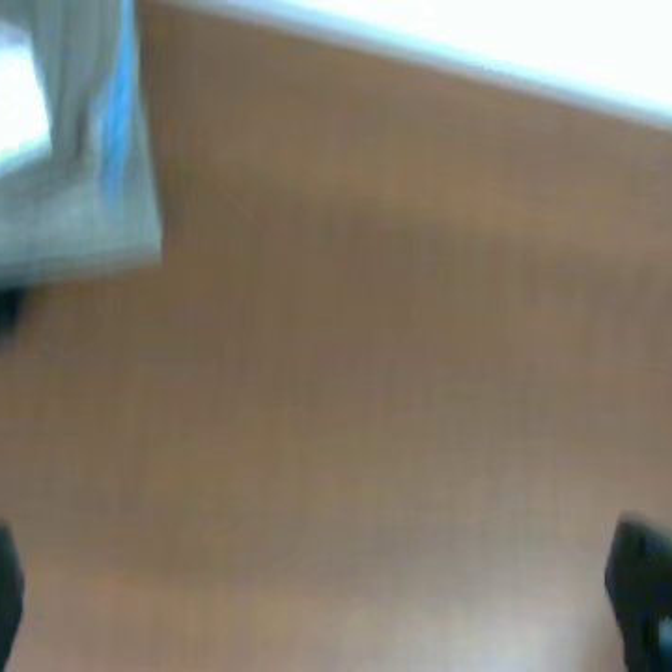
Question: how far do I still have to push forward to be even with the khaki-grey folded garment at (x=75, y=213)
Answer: 295 mm ahead.

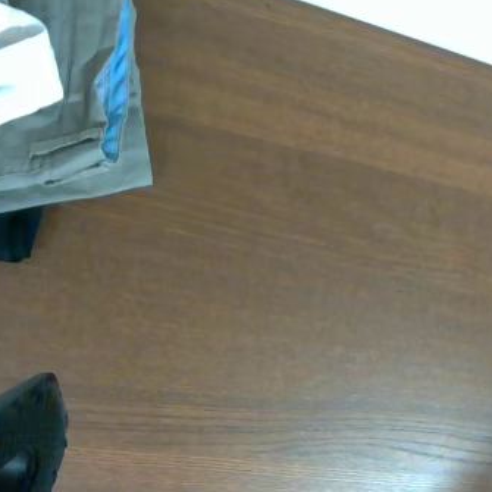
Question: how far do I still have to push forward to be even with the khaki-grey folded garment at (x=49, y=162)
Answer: 256 mm ahead.

